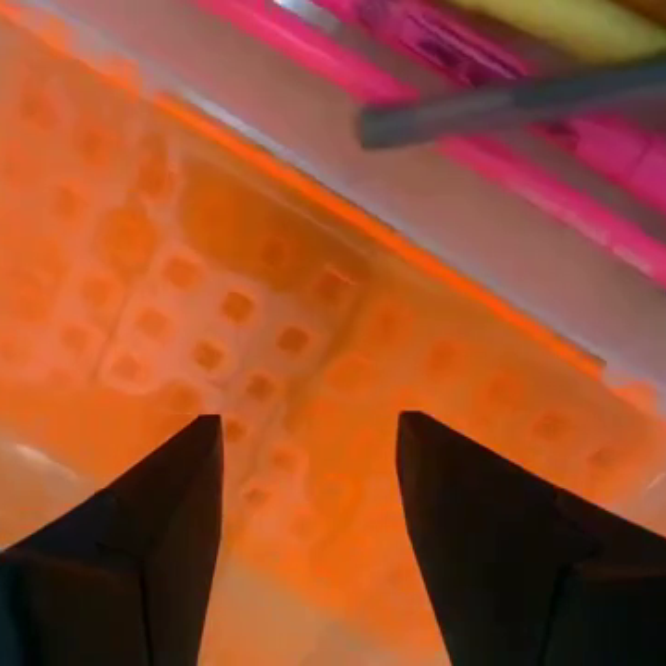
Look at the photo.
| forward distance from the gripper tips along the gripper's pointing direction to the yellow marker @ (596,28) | 0.9 inches |
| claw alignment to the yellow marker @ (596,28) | 2.0 inches to the right; 2.8 inches up |
